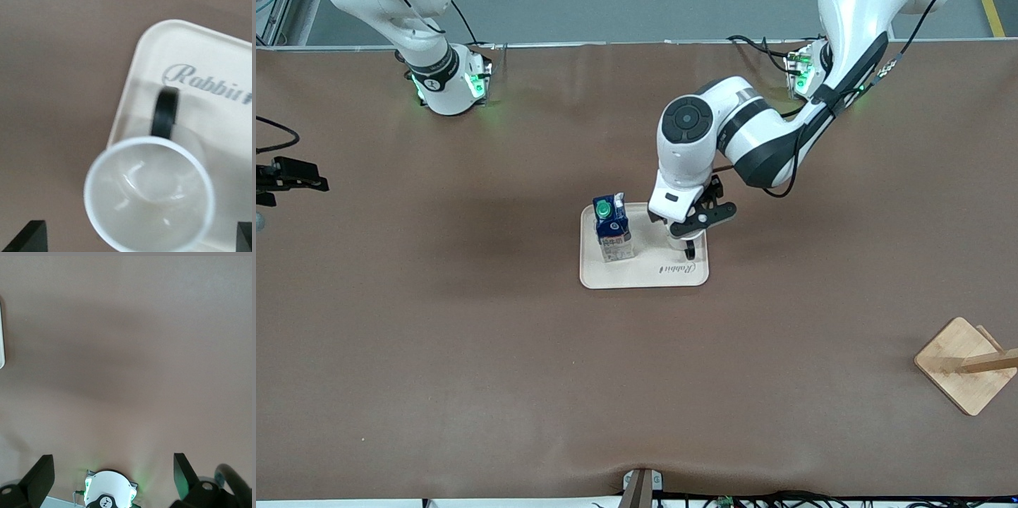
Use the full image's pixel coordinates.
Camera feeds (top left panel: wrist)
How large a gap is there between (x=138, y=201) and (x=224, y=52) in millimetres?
166

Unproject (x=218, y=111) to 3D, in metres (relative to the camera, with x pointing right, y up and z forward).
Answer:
(0.087, 0.014, 0.294)

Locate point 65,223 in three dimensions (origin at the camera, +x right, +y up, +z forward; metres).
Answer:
(-0.064, -0.104, 0.356)

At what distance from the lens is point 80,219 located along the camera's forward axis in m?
0.351

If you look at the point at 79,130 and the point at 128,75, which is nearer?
the point at 128,75

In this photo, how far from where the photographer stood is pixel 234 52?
279mm

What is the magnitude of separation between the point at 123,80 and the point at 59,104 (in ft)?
0.232

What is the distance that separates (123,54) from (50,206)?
178 millimetres

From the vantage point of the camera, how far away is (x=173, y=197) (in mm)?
319

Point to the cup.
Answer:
[148, 197]

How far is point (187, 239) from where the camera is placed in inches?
9.48

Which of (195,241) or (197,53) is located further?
(197,53)

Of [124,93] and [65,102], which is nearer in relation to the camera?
[124,93]

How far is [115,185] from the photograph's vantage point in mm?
306

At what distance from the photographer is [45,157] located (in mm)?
344

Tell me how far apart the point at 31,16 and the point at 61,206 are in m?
0.195

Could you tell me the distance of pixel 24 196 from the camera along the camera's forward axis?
35.9 centimetres

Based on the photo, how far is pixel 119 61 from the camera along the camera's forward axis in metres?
0.307
